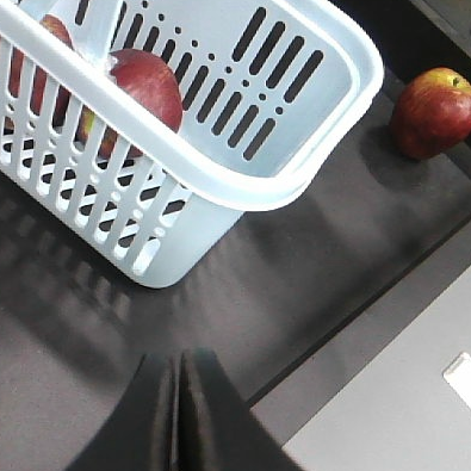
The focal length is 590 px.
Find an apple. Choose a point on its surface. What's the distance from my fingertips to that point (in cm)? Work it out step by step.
Where the fingertips would meet: at (180, 391), depth ≈ 12.0 cm
Apple: at (437, 110), depth ≈ 53.3 cm
Ahead = object depth - fingertip depth = 53.3 - 12.0 = 41.3 cm
Right of the fingertips ≈ 23.2 cm
Down from the fingertips ≈ -15.1 cm
Total distance = √(ahead² + right² + down²) = √(41.3² + 23.2² + (-15.1)²) = 49.7 cm
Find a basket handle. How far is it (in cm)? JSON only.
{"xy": [100, 42], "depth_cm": 37.8}
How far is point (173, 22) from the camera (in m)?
0.437
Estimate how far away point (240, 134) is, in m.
0.487
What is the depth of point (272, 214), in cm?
47.9
